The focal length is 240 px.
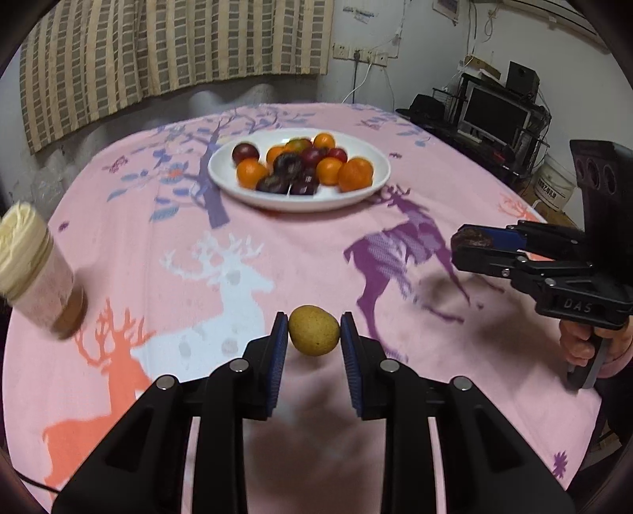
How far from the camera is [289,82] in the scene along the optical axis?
2.994ft

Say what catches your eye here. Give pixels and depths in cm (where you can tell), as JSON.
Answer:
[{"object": "cream-coloured lid", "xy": [35, 272]}, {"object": "small round yellow-green fruit", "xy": [314, 330], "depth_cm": 11.2}, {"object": "dark brown wrinkled fruit", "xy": [471, 239], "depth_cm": 14.1}, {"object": "striped curtain", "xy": [166, 47]}, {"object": "white round plate", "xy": [367, 194], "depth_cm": 26.2}]

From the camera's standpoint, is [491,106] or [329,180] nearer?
[329,180]

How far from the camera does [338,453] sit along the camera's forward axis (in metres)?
0.117

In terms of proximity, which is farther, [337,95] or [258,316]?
[337,95]

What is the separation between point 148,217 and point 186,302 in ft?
0.505

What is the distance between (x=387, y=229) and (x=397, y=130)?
426mm

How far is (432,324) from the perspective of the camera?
187mm

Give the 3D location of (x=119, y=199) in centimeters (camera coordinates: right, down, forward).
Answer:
(-29.7, -9.4, 27.7)

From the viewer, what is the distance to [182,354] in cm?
15.3

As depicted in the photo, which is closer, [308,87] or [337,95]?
[308,87]

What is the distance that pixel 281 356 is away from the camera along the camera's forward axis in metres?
0.098

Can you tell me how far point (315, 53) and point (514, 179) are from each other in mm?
991

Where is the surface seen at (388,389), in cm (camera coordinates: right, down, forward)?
(2.5, 4.3, 7.0)

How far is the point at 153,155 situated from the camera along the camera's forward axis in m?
0.372

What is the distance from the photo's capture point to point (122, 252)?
21.2 centimetres

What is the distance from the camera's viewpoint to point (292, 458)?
0.372 feet

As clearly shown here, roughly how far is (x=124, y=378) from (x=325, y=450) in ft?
0.513
